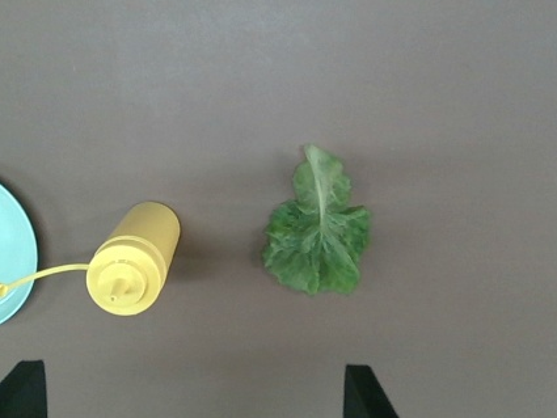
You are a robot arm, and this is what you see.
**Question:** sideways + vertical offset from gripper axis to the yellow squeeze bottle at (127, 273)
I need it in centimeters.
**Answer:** 7.1 centimeters to the left, 3.3 centimeters down

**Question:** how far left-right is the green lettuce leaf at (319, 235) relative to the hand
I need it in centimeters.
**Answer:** 10.7 centimeters to the right

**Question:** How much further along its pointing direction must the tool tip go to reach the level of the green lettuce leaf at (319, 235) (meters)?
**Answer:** 0.387 meters

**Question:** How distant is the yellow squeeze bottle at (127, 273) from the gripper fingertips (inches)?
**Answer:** 9.8 inches

